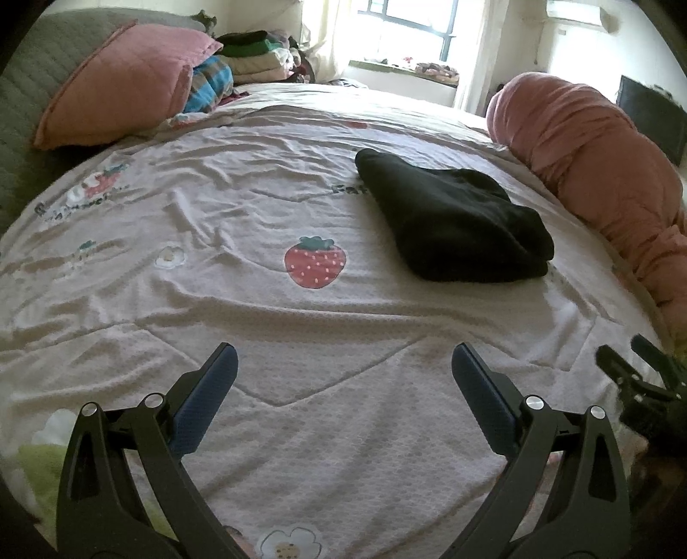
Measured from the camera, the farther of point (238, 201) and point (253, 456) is point (238, 201).
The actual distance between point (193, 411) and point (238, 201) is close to 28.9 centimetres.
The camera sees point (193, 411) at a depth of 6.8 centimetres.
